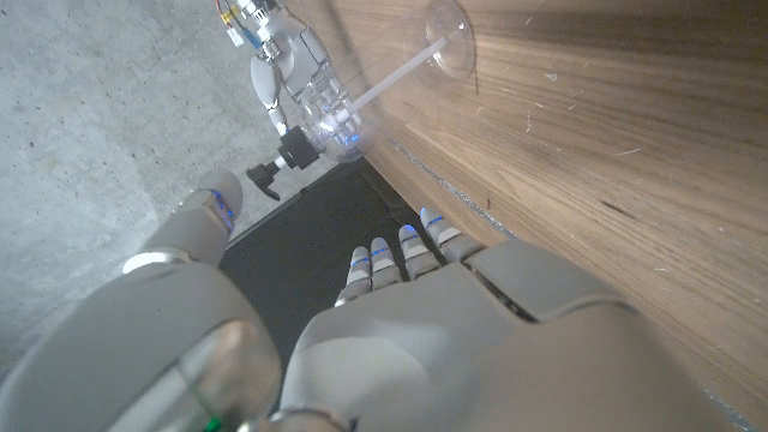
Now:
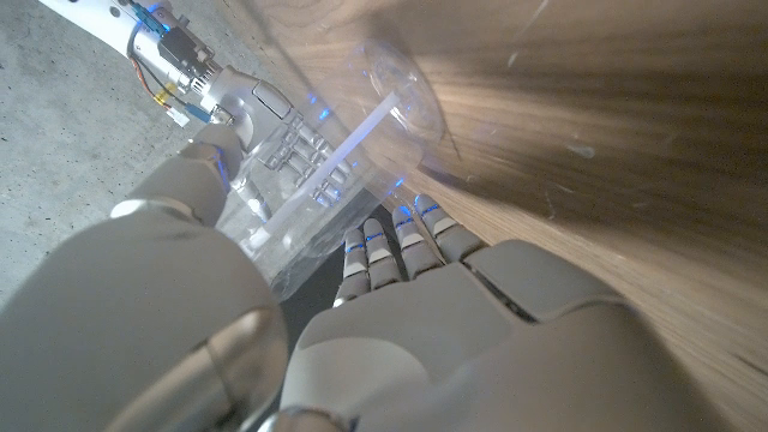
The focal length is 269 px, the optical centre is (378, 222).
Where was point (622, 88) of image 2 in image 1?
[573, 39]
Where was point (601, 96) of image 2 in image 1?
[564, 43]
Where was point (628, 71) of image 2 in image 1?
[576, 30]
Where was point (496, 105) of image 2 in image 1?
[513, 49]
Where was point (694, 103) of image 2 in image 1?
[595, 47]
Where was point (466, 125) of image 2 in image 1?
[489, 65]
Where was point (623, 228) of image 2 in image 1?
[563, 127]
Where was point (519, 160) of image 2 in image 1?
[517, 88]
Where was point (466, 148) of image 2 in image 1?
[484, 83]
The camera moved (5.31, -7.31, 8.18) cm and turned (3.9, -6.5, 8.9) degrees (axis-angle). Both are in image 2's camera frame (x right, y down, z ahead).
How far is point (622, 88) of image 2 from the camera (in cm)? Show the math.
In image 1: (573, 39)
Lens distortion: small, but non-square pixels can throw off triangulation
Depth by eye ≈ 6.6 cm
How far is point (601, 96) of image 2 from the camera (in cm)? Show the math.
In image 1: (564, 43)
Lens distortion: small, but non-square pixels can throw off triangulation
Depth by eye ≈ 7.1 cm
